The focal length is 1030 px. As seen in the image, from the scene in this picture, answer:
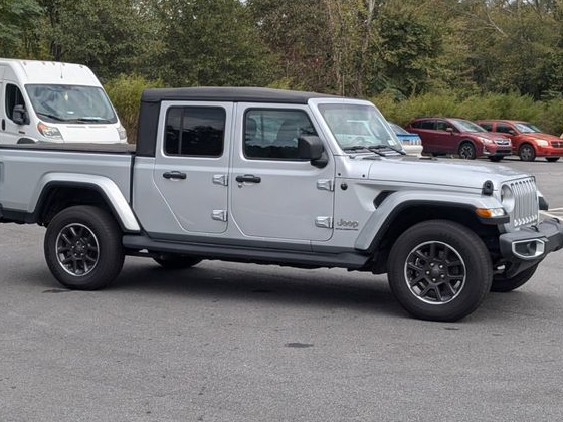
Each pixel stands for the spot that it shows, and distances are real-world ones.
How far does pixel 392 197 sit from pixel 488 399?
2580 mm

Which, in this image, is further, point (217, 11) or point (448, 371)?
point (217, 11)

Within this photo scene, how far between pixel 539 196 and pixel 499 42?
4958 centimetres

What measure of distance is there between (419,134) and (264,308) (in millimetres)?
31219

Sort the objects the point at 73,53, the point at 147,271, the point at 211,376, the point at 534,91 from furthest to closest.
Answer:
the point at 534,91, the point at 73,53, the point at 147,271, the point at 211,376

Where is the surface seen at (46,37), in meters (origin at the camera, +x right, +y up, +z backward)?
(-8.95, 6.61, -39.29)

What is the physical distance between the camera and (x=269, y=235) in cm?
887

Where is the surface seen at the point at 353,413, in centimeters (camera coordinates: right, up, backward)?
(41, -114, -581)

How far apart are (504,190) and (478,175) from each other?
251 mm

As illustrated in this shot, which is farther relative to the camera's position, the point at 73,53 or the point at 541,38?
the point at 541,38

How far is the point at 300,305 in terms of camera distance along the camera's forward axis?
9.01 metres

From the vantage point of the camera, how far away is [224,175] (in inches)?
356

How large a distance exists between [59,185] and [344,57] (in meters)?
34.1

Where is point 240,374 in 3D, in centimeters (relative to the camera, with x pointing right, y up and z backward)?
(-26, -106, -666)

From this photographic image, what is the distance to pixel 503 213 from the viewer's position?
8108mm

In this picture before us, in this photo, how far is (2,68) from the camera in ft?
68.6

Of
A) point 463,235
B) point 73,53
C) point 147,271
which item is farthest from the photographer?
point 73,53

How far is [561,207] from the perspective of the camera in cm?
1880

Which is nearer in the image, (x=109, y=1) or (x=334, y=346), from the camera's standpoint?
(x=334, y=346)

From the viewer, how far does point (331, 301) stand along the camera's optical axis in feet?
30.2

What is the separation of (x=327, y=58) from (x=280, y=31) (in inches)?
87.4

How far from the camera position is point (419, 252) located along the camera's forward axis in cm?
831

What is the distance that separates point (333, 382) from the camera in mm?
6480
